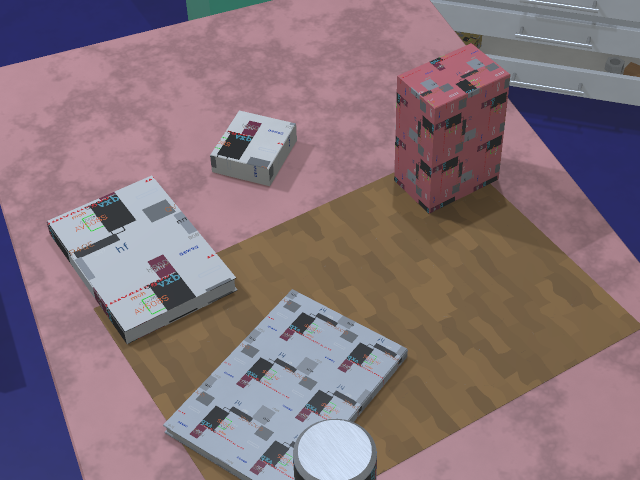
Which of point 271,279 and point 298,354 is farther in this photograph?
point 271,279

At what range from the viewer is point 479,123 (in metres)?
1.247

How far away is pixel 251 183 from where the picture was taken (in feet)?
4.389

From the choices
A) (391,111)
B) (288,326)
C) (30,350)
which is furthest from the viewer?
(30,350)

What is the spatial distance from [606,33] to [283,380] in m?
1.748

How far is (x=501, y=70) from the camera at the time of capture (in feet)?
4.034

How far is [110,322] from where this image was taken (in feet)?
3.941

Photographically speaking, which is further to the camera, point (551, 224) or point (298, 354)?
point (551, 224)

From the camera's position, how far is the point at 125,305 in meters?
1.191

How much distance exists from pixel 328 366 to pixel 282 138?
0.316 meters

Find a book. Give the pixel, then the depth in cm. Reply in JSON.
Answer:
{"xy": [141, 258], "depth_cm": 123.5}

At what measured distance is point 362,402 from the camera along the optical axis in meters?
1.112

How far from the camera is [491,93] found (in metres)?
1.227

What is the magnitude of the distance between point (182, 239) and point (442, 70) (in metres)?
0.319

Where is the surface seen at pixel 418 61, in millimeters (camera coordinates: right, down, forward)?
(121, -219, 1483)

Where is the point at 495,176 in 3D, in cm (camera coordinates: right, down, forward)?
(19.3, -7.0, 132.4)

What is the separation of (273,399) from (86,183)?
0.379 meters

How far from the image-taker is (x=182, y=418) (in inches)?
43.43
